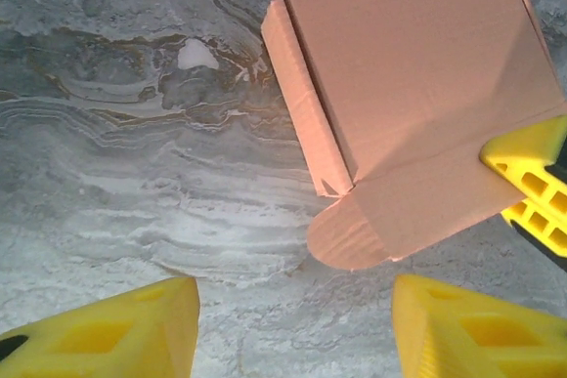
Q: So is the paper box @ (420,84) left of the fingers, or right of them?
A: right
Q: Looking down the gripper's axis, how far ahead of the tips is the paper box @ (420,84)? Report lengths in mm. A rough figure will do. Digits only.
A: 125
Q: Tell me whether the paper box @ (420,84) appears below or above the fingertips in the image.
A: above
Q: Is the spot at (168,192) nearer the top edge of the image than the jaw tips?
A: yes
